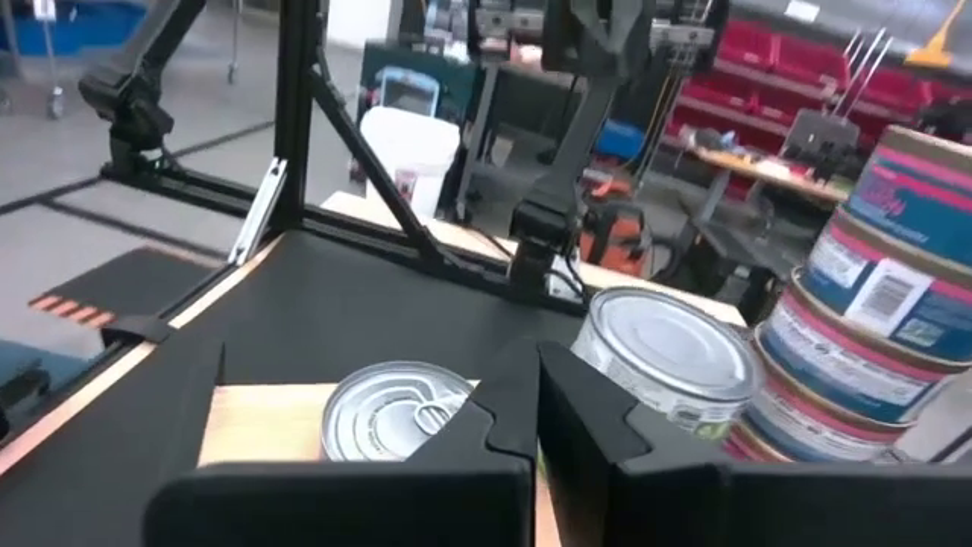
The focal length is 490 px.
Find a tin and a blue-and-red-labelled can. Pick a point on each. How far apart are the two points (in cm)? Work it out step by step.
Tin: pixel (855, 369), depth ≈ 22.9 cm
Blue-and-red-labelled can: pixel (896, 294), depth ≈ 21.4 cm
Offset in the image plane ≈ 3.7 cm
Depth offset = 22.9 − 21.4 = 1.5 cm
Distance = √(offset in the image plane² + depth offset²) = √(3.7² + 1.5²) = 4.0 cm
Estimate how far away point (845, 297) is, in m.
0.229
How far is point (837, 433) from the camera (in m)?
0.244
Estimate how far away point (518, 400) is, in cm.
7.5
